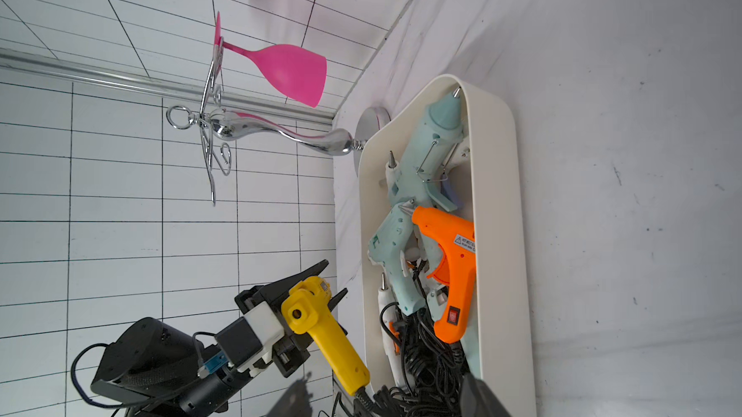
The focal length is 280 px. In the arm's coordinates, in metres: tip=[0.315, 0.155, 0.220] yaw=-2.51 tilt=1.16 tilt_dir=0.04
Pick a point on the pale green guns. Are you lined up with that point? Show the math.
Pale green guns: pixel (431, 158)
Spot straight below the gripper: (658, 328)
Error right in the image ≈ -0.154 m
Error up in the image ≈ 0.142 m
Image right, in the arm's axes = (cos(yaw), sin(yaw)) = (cos(-2.51), sin(-2.51)) = (-0.807, -0.590)
Image up, in the arm's axes = (-sin(yaw), cos(yaw)) = (0.590, -0.807)
Move = error right × image right + error up × image up = -0.154 × (-0.807, -0.590) + 0.142 × (0.590, -0.807) = (0.208, -0.024) m
Target = tip + move = (0.315, 0.155) + (0.208, -0.024) = (0.523, 0.131) m
Length of the move = √(0.208² + (-0.024)²) = 0.209 m
Lined up (within 0.02 m)? 0.209 ≥ 0.02, so no
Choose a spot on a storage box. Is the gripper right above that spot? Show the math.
Storage box: pixel (520, 245)
Spot straight below the gripper: (658, 328)
Error right in the image ≈ -0.095 m
Error up in the image ≈ 0.055 m
Image right, in the arm's axes = (cos(yaw), sin(yaw)) = (cos(-2.51), sin(-2.51)) = (-0.807, -0.590)
Image up, in the arm's axes = (-sin(yaw), cos(yaw)) = (0.590, -0.807)
Move = error right × image right + error up × image up = -0.095 × (-0.807, -0.590) + 0.055 × (0.590, -0.807) = (0.109, 0.012) m
Target = tip + move = (0.315, 0.155) + (0.109, 0.012) = (0.424, 0.167) m
Length of the move = √(0.109² + 0.012²) = 0.110 m
Lined up (within 0.02 m)? 0.110 ≥ 0.02, so no
